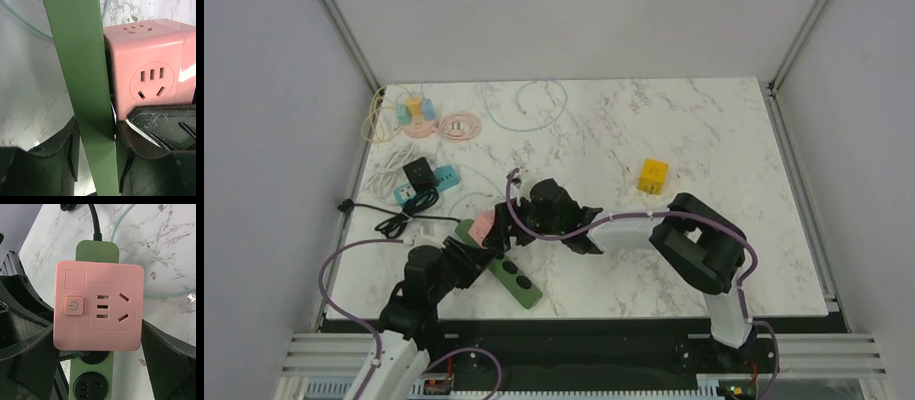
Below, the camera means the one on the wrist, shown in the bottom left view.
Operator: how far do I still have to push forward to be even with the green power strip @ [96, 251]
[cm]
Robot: 6.4 cm
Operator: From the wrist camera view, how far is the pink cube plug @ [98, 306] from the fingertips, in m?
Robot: 0.044 m
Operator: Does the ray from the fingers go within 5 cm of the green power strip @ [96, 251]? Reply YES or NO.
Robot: YES
